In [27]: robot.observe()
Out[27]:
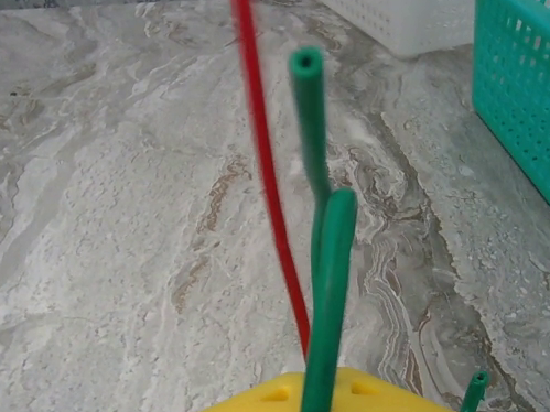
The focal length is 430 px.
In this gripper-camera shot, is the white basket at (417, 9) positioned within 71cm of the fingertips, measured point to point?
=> Yes
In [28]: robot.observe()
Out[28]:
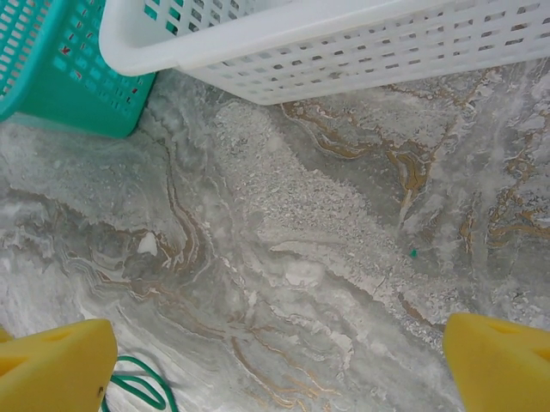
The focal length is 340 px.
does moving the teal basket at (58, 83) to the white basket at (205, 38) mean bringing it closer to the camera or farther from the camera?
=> Closer
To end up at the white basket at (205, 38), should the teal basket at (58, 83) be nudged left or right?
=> Right
